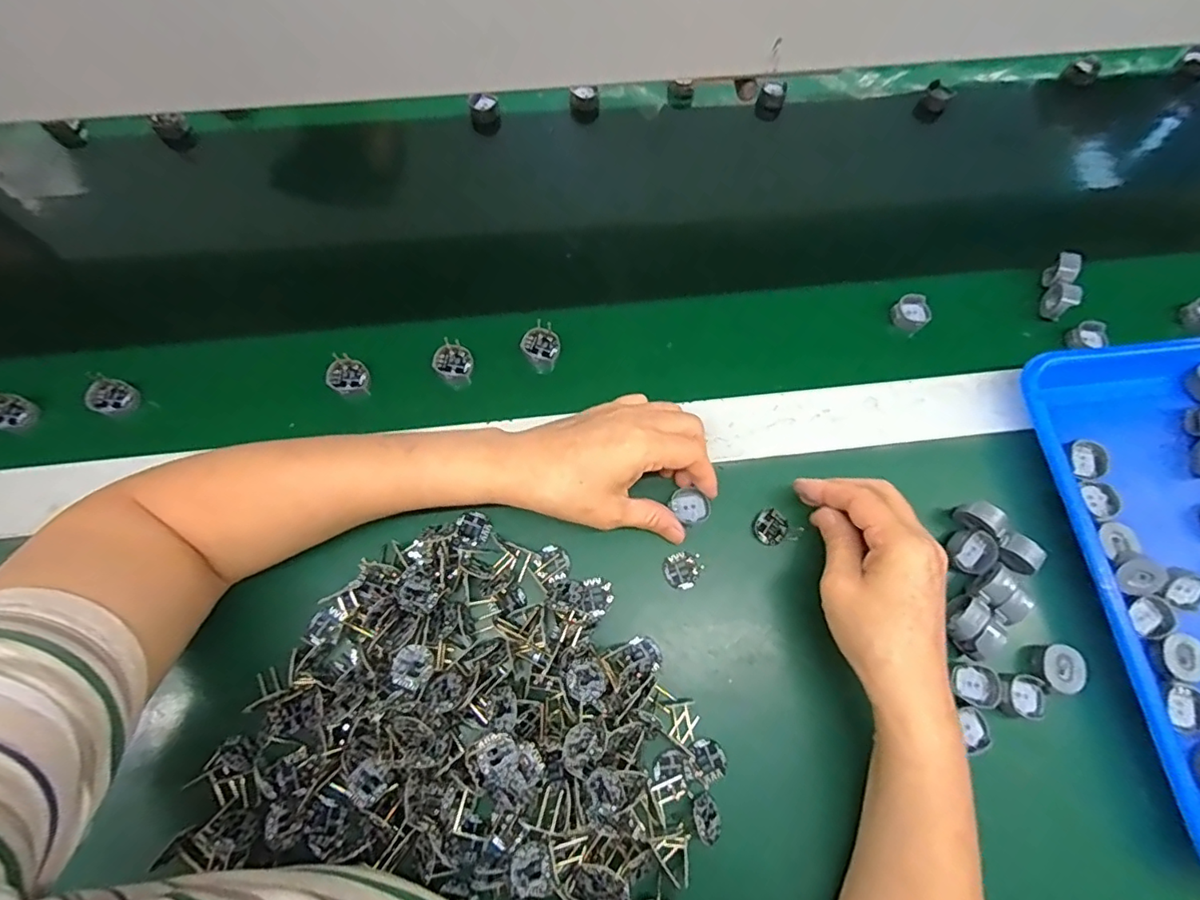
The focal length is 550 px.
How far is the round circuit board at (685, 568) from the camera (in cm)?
36.9
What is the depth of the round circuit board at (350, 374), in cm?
41.0
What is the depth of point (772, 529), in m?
0.373
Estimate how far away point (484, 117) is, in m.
0.493
